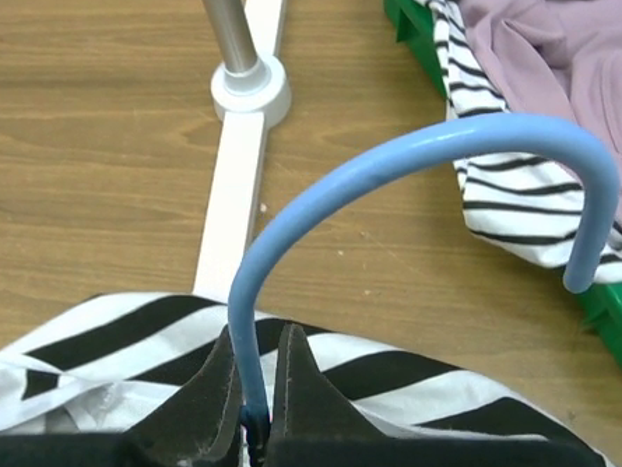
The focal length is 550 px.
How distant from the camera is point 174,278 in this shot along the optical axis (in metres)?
0.373

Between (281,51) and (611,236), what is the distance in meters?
0.283

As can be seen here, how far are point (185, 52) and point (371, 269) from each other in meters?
0.247

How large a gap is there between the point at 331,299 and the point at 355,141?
4.88 inches

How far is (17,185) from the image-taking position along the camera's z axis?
41.6cm

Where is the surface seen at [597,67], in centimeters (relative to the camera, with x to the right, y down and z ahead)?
(18.4, -10.6, 36.5)

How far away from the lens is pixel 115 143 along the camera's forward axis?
42.7 cm

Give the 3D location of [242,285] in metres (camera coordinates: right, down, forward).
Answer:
(-0.012, 0.009, 0.094)

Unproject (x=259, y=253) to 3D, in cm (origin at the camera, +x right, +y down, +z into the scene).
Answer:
(-0.9, 0.3, 9.0)

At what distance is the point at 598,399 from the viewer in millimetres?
321

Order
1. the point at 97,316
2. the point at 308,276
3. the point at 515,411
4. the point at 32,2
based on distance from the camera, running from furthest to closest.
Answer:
the point at 32,2, the point at 308,276, the point at 97,316, the point at 515,411

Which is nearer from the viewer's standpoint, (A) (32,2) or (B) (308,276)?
(B) (308,276)

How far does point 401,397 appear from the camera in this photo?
240 mm

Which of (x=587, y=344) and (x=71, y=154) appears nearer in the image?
(x=587, y=344)

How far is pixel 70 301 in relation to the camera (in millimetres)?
371

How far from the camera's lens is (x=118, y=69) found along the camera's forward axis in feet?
1.512

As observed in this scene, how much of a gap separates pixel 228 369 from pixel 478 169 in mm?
250

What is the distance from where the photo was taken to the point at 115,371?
32.4cm

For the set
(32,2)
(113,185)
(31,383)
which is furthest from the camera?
(32,2)

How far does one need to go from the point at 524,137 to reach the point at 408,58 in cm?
38.6

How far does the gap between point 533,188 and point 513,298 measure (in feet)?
0.261

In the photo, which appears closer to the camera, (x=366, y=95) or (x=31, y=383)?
(x=31, y=383)

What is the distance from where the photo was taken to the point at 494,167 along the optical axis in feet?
1.055
